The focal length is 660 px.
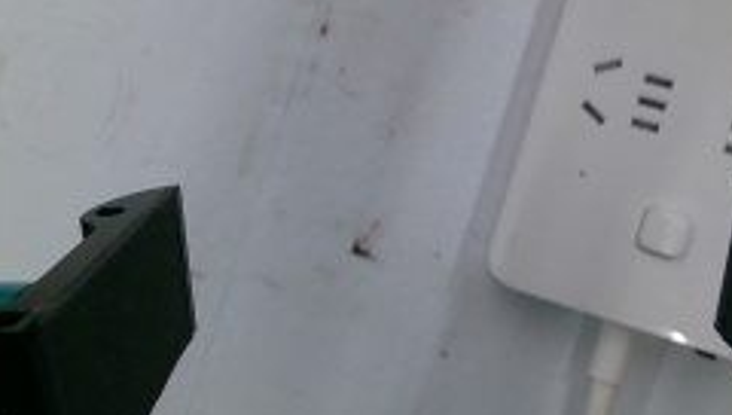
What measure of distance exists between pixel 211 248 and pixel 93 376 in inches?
6.04

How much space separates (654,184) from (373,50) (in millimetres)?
101

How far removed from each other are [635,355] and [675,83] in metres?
0.083

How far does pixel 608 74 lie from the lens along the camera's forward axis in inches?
7.13

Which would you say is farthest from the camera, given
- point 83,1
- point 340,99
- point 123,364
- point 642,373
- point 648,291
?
point 83,1

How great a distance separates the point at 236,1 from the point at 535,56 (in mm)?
105

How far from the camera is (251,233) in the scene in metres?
0.228

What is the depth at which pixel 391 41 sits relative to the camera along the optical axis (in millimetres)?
223

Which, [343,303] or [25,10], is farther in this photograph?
[25,10]

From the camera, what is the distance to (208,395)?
0.741 feet

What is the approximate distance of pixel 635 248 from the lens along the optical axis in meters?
0.176

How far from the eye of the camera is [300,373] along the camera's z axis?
220mm

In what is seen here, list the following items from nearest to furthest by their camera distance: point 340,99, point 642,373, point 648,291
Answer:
1. point 648,291
2. point 642,373
3. point 340,99

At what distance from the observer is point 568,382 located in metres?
0.204

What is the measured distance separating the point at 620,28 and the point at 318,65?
98 millimetres

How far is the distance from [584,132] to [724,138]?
3.7 centimetres

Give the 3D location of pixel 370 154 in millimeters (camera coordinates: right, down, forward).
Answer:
(2, -18, 222)

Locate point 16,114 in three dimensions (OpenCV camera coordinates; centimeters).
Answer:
(-12.8, -3.4, 24.9)

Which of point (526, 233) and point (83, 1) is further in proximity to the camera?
point (83, 1)

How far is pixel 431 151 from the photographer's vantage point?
21.8cm

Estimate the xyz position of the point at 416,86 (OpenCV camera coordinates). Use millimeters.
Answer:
(17, -40, 221)

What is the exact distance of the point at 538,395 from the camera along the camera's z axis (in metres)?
0.205

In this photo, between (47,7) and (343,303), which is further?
(47,7)
